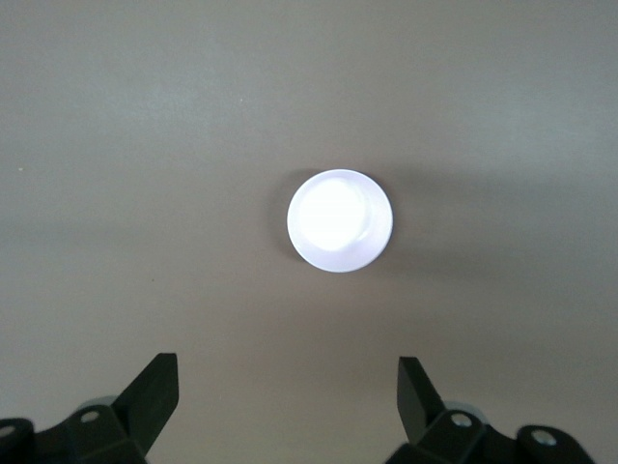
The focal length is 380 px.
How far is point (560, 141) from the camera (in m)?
0.441
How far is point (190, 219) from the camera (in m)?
0.463
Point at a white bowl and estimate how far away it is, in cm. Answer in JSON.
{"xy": [340, 213], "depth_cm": 45.0}
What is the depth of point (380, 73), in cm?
42.4
